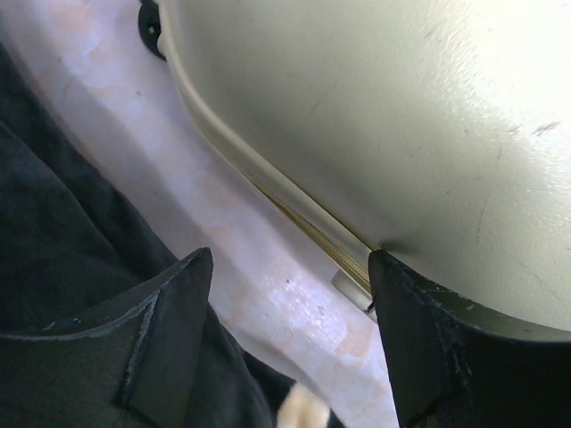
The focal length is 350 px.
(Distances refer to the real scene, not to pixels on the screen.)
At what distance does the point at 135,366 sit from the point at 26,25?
0.289 metres

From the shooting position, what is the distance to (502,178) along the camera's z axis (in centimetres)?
10.4

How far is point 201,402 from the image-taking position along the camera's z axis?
16.5 centimetres

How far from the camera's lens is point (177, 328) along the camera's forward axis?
0.347 ft

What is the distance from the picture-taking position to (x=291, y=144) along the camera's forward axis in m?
0.129

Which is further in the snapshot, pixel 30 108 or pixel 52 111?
pixel 52 111

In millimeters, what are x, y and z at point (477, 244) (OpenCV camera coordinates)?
(62, 10, 114)

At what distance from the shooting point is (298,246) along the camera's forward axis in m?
0.293

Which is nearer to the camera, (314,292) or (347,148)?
(347,148)

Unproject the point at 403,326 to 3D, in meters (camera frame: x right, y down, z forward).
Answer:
(0.034, 0.034, 0.105)

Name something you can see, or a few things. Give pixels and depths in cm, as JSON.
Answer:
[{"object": "luggage", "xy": [401, 116], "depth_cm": 11.0}, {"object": "black wheel", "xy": [150, 22], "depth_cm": 25.8}]

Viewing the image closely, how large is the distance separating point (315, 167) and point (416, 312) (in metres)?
0.061

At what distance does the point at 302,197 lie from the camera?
0.455 feet

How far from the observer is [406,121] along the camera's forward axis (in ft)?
0.359

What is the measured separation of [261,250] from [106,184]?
128mm

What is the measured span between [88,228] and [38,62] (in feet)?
0.542

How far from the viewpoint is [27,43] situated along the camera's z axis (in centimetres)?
25.0

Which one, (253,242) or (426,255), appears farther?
(253,242)
